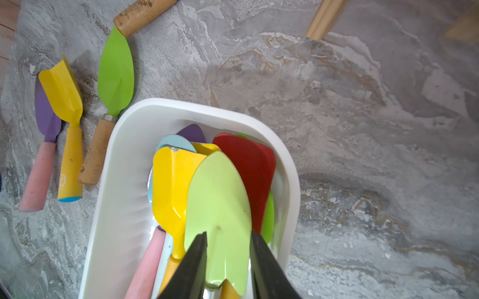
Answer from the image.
- Suppose someone stood far beyond both objects, looking straight back toward the camera. Which would be nearer to them, the light green blade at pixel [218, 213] or the purple shovel at pixel [49, 122]?
- The purple shovel
- Which direction, right or left in the image, do you nudge the light green blade to move it nearer the yellow shovel at pixel [57, 79]?
- Left
- If you stood beside the camera facing the same way as the lens, which side is the yellow shovel at pixel [57, 79] on, left or right?
- Left
- To approach the purple shovel at pixel [49, 122] from its side facing away from the gripper, should you come in from the left or right, in the camera's view?
- Left
- First claim: the light green blade is closer to the camera than the purple shovel at pixel [49, 122]. Second claim: the purple shovel at pixel [49, 122] is closer to the camera than the light green blade. Which should be rejected, the second claim or the first claim?
- The second claim
- Suppose the light green blade got nudged directly away from the purple shovel at pixel [49, 122]. Would it move to the right or left in the image?
- Right
